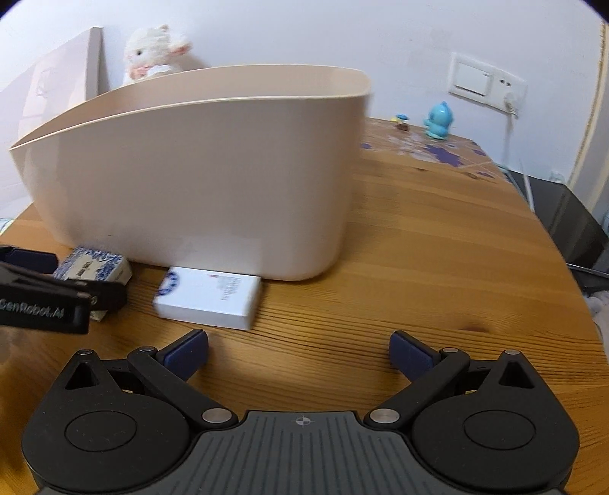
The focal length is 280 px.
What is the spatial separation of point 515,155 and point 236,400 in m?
0.678

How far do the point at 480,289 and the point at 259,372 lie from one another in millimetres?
168

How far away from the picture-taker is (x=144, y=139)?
0.341ft

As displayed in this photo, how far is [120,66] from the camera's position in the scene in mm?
445

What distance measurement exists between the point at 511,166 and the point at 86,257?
0.734 meters

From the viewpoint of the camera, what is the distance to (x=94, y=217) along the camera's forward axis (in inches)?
5.87

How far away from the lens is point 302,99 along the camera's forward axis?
92mm

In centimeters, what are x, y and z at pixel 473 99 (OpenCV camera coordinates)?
(33.6, -33.0, 40.9)

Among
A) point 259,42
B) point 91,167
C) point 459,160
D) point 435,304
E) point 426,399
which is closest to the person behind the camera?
point 426,399

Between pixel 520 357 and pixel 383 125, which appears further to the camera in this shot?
pixel 383 125

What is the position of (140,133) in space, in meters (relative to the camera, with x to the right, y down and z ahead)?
(-0.071, -0.060, 0.101)

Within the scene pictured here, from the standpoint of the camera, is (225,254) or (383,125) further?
(383,125)

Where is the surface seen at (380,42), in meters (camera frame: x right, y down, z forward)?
(0.143, -0.410, 0.383)

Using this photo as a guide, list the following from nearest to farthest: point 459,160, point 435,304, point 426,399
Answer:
point 426,399, point 435,304, point 459,160

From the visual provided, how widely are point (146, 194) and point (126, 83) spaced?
18.33 inches

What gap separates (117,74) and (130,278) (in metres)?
0.636

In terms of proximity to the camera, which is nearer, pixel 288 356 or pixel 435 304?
pixel 288 356

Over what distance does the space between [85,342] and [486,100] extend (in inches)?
26.84

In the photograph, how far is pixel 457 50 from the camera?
1.154 feet

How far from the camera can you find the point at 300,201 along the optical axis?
0.426 ft

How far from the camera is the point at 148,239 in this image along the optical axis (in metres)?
0.158

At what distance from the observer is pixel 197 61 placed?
44.6 centimetres

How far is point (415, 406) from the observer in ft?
0.199
